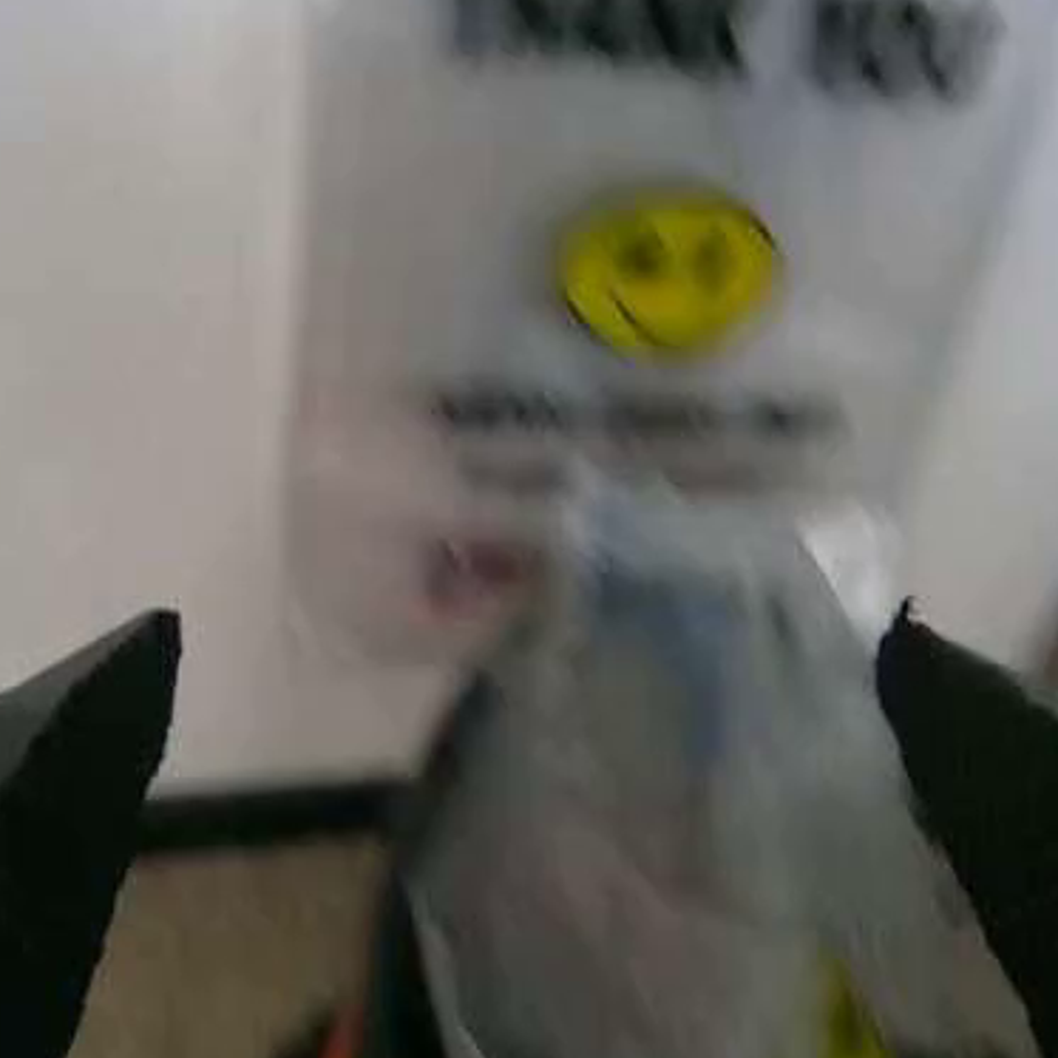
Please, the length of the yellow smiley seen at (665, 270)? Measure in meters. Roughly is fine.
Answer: 0.10
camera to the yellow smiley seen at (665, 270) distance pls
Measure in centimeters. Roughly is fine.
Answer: 43
